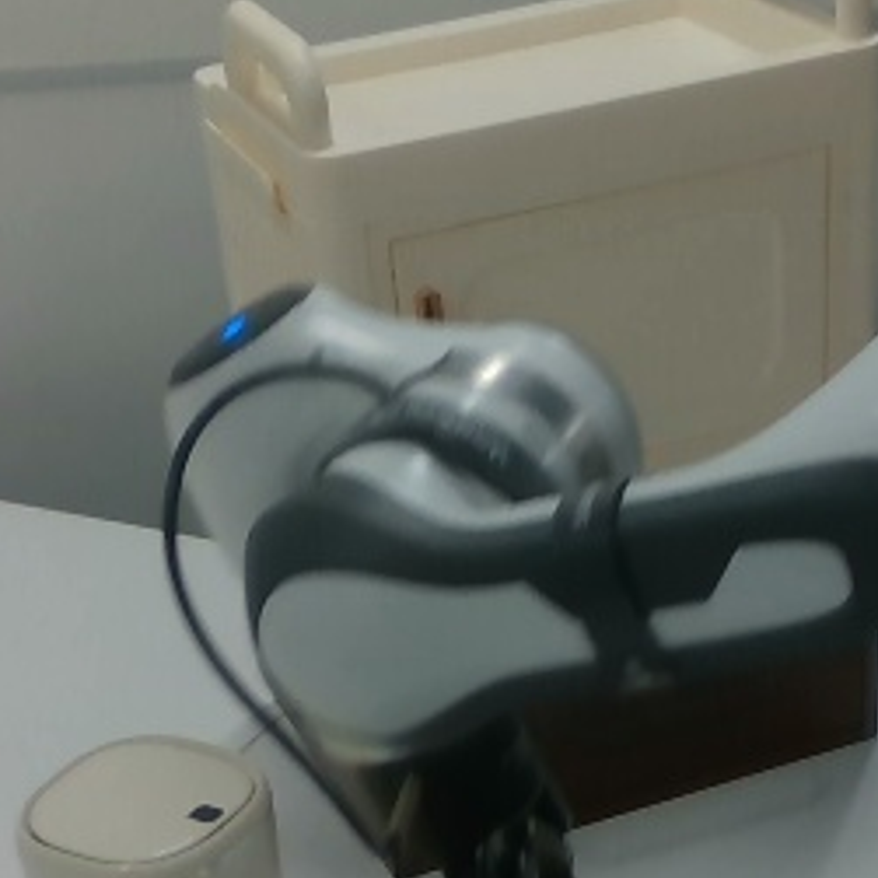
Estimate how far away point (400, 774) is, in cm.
88.0
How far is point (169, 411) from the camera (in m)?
0.81
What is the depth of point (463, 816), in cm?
88.7
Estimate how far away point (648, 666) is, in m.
0.69
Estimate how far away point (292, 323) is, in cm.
79.1
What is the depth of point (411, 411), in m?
0.75
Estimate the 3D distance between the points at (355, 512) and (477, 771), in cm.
20.4
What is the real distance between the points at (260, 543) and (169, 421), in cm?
11.7
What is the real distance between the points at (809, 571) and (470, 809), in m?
0.28
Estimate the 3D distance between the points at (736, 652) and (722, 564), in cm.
3.4
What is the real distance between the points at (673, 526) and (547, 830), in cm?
32.7
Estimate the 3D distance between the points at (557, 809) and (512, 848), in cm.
8.1
